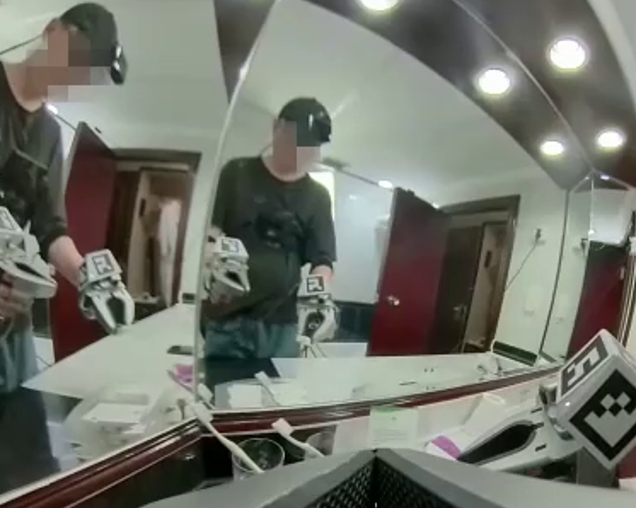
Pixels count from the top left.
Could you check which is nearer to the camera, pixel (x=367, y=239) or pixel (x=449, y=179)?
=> Should be pixel (x=449, y=179).
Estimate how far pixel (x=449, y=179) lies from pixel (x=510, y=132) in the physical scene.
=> That's roughly 116 cm.
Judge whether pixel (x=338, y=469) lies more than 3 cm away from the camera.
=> yes
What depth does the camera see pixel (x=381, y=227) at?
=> That's 254 cm.
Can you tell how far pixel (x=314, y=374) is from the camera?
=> Looks like 86 cm.
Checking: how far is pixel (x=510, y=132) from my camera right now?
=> That's 99 cm.
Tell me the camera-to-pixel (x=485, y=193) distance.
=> Approximately 183 cm.
